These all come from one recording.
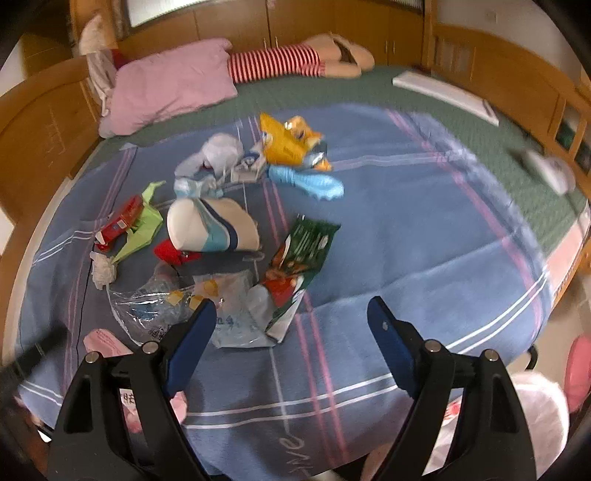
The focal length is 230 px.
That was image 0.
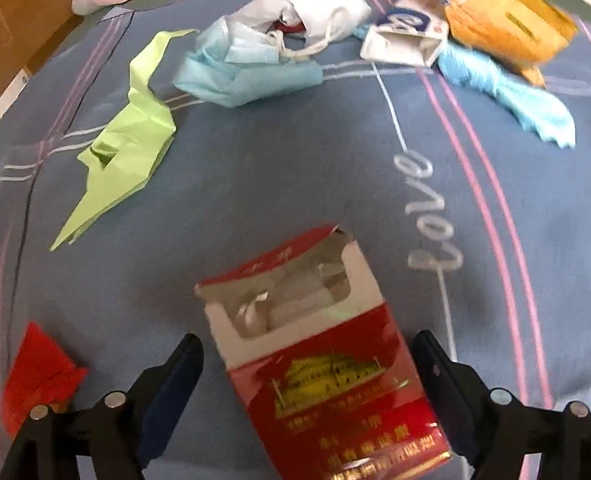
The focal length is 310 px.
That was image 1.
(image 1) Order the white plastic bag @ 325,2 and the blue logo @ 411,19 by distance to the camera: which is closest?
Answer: blue logo
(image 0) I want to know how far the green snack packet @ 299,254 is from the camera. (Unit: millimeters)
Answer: 230
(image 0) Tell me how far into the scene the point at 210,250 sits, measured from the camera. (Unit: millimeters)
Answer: 216
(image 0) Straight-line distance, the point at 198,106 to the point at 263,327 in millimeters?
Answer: 730
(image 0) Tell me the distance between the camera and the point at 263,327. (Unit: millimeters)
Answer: 186
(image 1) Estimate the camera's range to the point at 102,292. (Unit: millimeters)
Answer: 143
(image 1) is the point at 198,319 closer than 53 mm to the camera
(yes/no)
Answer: No
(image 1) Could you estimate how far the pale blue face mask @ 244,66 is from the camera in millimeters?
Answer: 162
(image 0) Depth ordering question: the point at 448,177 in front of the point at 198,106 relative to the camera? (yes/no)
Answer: Yes
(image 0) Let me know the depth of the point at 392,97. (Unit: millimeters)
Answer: 604
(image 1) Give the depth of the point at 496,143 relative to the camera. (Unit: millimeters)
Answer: 144
